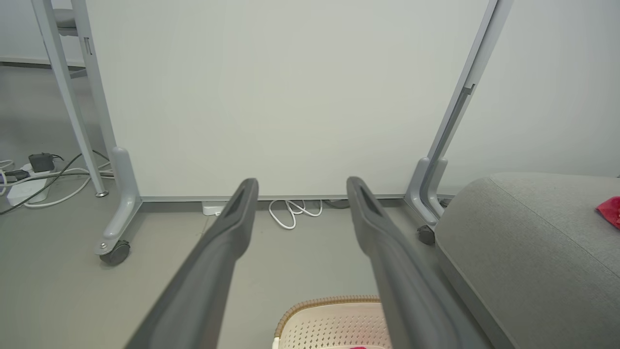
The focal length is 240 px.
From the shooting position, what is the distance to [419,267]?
6.0cm

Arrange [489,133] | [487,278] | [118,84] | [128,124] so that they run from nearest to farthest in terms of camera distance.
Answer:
1. [487,278]
2. [118,84]
3. [128,124]
4. [489,133]

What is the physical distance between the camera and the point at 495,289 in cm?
46.8

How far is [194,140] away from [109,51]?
269mm

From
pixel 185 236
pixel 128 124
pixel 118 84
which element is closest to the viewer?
pixel 118 84

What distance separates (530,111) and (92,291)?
1.407 m

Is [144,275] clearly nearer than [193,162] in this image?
Yes

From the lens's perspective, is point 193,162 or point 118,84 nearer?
point 118,84

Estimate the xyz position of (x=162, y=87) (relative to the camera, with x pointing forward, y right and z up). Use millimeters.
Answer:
(571, -365, 197)

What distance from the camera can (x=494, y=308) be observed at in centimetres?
46.6

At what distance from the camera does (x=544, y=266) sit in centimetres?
38.8

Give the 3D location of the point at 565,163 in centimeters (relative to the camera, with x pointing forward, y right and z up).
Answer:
(97.0, 110.3, 1.9)

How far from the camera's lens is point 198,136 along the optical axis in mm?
649

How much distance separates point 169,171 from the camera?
0.687 metres

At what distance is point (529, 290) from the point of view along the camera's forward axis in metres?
0.405

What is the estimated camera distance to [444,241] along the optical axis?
623 millimetres

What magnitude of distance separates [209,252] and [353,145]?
2.340 ft

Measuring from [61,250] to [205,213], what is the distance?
378 millimetres

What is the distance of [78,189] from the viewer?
2.679 ft

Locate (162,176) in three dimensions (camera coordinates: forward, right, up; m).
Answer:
(0.691, -0.439, -0.026)

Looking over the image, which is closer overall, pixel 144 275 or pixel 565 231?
pixel 565 231

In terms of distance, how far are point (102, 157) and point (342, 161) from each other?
2.730 feet

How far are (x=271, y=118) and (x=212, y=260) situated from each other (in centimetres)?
62.2
